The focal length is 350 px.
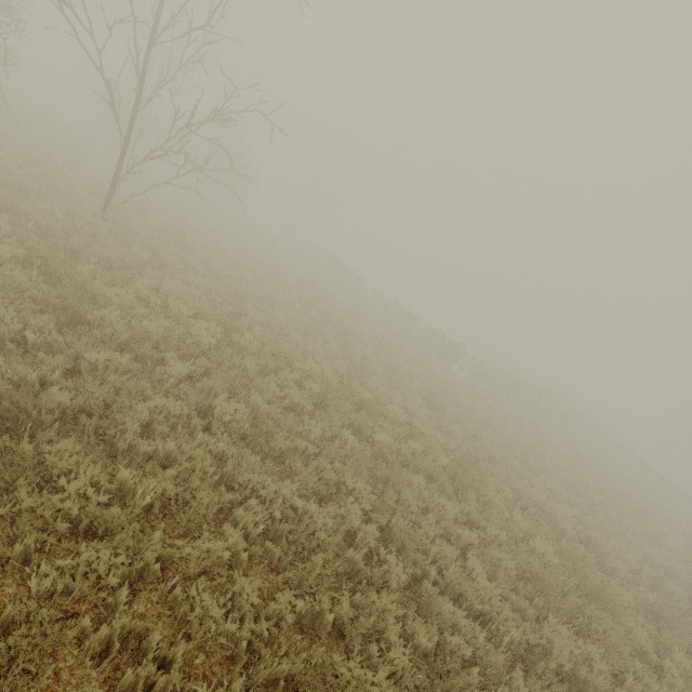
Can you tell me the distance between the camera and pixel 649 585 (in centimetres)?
941

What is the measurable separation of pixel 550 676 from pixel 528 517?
4801mm

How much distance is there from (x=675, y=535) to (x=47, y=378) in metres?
23.4

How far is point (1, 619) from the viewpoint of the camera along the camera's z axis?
271 centimetres

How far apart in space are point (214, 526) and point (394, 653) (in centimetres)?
268

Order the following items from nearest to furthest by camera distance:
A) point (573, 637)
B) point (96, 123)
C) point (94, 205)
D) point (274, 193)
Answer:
point (573, 637), point (94, 205), point (96, 123), point (274, 193)

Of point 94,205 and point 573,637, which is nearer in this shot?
point 573,637

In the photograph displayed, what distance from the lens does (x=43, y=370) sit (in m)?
4.84

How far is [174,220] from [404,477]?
15.0 meters

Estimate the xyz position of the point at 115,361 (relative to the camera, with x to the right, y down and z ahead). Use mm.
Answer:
(-3980, 270, 5965)

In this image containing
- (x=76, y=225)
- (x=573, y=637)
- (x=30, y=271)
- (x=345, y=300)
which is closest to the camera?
(x=573, y=637)

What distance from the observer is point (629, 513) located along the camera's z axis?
14789 mm

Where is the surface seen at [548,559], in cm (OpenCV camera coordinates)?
(441, 464, 752)

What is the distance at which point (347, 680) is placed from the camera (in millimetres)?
3557

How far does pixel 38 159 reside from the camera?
38.9ft

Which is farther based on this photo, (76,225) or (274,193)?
(274,193)

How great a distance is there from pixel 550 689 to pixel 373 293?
2341cm

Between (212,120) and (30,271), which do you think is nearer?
(30,271)

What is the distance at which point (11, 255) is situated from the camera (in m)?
6.54

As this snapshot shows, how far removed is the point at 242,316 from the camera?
11.0 m

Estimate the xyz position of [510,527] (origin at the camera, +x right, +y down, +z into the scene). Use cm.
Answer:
(384, 422, 805)

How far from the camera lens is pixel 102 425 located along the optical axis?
481 cm
